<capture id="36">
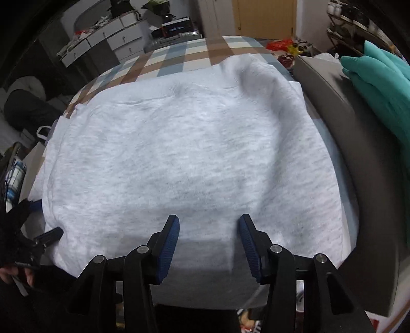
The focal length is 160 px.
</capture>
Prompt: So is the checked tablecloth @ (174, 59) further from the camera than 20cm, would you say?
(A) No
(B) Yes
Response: (B)

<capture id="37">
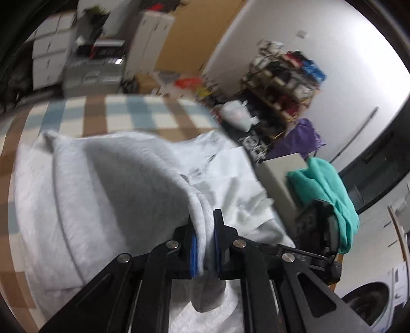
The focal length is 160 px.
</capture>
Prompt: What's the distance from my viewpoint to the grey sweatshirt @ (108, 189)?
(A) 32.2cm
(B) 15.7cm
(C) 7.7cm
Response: (B)

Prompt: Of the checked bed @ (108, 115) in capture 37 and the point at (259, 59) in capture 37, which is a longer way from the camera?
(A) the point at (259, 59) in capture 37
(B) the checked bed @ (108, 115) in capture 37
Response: (A)

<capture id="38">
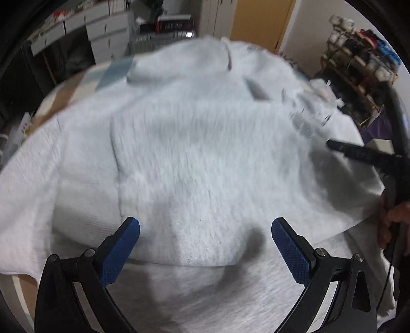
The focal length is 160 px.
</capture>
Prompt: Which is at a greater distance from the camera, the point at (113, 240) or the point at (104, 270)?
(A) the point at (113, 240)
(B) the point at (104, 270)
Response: (A)

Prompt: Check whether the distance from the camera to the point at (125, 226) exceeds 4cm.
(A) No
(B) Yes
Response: (B)

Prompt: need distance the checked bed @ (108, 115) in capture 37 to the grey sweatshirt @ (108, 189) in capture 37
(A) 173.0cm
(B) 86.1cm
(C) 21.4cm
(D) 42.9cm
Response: (C)

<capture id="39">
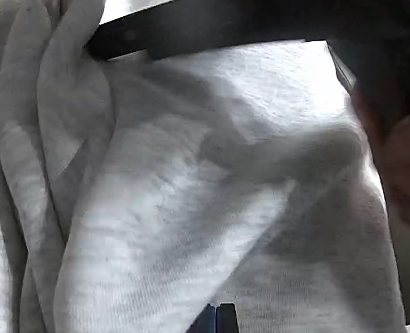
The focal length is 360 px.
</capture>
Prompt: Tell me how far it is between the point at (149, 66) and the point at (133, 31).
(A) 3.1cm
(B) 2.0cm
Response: (B)

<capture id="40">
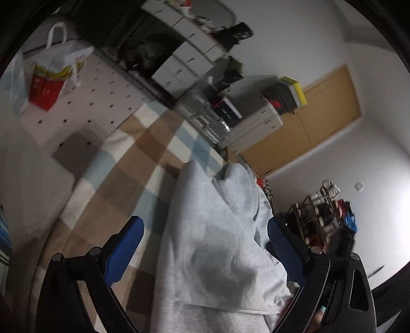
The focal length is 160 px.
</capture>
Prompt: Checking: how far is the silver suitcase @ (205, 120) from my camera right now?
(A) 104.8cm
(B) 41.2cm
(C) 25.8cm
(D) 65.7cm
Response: (A)

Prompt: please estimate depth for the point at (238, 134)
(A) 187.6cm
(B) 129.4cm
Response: (B)

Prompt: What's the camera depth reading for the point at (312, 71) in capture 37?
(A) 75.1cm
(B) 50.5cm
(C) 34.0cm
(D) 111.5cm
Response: (A)

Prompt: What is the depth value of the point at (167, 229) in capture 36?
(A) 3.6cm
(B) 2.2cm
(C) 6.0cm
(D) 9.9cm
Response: (D)

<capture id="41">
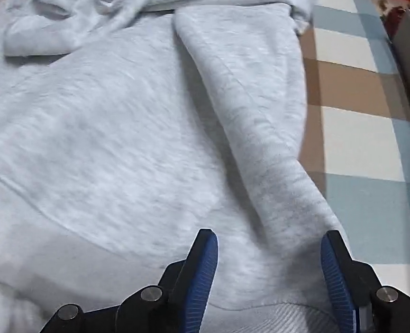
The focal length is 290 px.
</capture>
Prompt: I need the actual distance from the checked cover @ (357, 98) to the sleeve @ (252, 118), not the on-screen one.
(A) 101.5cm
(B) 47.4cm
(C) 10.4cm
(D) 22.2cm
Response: (C)

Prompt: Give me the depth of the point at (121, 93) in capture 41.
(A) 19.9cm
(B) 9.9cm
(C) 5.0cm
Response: (A)

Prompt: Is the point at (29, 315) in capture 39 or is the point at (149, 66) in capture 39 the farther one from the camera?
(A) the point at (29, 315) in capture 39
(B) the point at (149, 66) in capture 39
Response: (B)

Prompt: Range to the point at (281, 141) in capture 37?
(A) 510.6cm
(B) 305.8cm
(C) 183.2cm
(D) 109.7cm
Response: (D)

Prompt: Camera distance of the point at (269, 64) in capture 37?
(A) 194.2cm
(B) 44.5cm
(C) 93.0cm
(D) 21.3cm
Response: (C)

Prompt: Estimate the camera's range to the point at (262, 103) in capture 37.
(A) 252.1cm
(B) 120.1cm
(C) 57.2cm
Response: (B)

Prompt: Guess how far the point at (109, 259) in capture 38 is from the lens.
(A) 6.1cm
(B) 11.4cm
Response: (A)

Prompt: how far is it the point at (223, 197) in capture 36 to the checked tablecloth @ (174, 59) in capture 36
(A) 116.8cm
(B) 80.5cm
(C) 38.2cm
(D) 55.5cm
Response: (C)

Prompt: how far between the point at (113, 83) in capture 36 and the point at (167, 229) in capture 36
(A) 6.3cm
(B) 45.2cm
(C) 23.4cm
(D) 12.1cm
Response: (B)

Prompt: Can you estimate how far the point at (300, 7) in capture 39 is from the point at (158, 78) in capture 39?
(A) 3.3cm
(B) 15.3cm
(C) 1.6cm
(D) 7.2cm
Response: (D)

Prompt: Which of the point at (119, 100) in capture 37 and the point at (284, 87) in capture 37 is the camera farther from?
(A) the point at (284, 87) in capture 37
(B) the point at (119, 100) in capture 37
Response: (A)

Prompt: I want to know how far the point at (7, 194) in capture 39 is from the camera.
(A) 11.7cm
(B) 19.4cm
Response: (A)

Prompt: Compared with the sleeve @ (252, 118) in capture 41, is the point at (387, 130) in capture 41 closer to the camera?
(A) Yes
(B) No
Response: (B)

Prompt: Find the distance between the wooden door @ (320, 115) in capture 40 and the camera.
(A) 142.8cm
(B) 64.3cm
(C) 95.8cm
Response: (A)

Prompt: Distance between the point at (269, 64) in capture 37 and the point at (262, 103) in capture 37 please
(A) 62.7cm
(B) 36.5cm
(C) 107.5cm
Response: (B)

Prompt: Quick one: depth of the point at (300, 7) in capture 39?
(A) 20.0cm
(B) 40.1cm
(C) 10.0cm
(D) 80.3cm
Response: (C)

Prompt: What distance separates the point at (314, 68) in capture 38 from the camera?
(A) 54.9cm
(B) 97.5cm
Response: (B)

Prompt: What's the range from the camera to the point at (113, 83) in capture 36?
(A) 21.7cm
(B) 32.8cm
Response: (B)

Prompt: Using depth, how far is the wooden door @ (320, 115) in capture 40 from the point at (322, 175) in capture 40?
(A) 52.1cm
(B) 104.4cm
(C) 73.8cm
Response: (C)

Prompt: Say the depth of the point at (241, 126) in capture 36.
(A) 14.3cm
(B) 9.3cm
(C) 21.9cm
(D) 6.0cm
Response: (A)

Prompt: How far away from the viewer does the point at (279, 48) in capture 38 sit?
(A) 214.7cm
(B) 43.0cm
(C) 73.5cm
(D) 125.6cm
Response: (D)

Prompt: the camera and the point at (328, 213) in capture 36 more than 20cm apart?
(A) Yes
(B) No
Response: (B)

